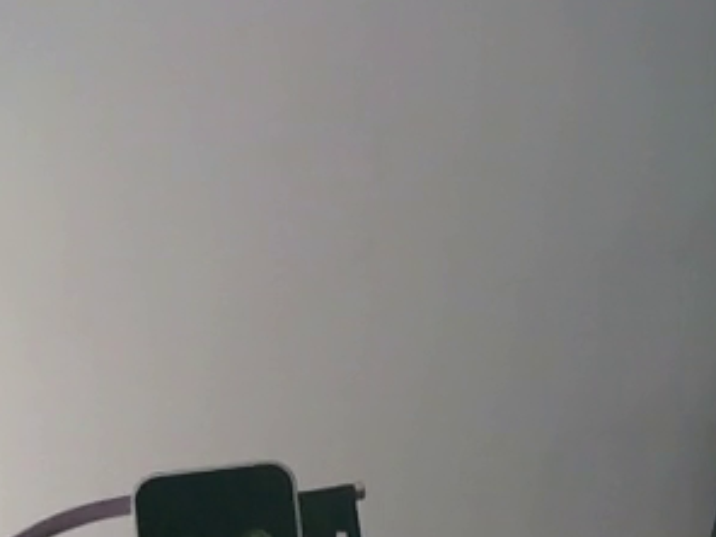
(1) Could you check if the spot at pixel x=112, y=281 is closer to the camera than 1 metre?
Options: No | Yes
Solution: Yes
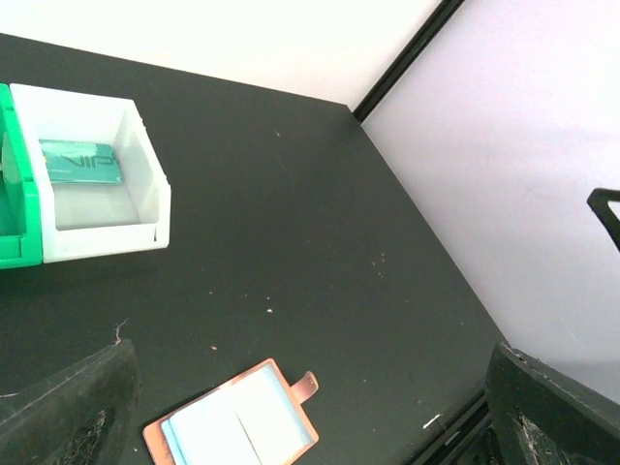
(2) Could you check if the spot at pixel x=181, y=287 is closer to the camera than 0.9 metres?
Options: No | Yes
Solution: Yes
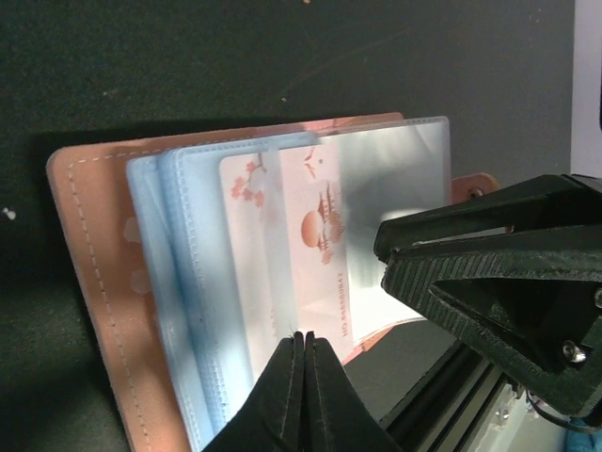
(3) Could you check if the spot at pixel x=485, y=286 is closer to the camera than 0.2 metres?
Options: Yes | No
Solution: Yes
